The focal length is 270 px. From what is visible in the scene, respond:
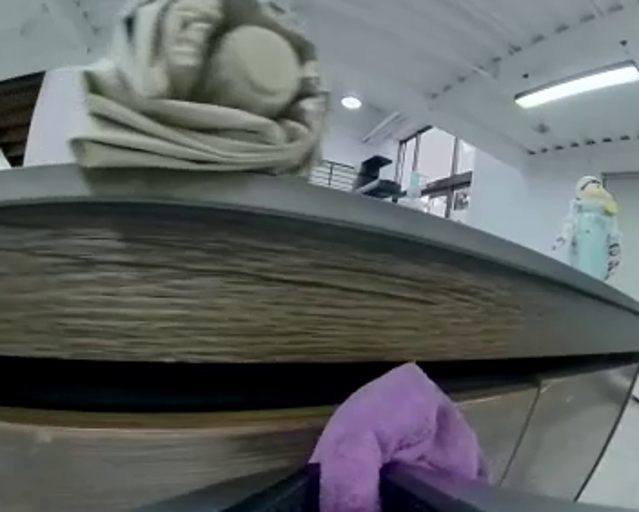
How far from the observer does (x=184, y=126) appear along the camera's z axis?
3.37 inches

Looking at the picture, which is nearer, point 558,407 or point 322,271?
point 322,271

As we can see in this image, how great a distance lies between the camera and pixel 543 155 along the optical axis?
3.449m

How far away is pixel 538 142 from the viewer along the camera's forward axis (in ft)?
10.734

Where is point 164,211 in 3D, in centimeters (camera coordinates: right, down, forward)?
(-5.0, -1.6, 8.6)

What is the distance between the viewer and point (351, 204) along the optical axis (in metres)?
0.102

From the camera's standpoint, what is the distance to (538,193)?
138.02 inches

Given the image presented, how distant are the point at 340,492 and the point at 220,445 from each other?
0.183 ft

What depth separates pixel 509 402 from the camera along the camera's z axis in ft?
0.488

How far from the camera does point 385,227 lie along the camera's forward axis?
0.106 metres

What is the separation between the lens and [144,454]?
8.4 cm

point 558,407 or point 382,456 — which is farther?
point 558,407

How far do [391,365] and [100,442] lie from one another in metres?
0.132

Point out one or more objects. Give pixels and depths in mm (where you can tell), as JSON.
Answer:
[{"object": "beige bundled fabric", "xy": [198, 78]}, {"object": "wood-grain cabinet doors", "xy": [100, 460], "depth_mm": 78}]

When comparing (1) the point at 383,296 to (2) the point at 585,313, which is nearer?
(1) the point at 383,296

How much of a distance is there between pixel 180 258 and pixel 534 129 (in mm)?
4424

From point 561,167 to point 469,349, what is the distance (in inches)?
185.52

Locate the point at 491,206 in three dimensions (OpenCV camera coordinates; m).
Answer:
(2.851, -0.972, 4.284)
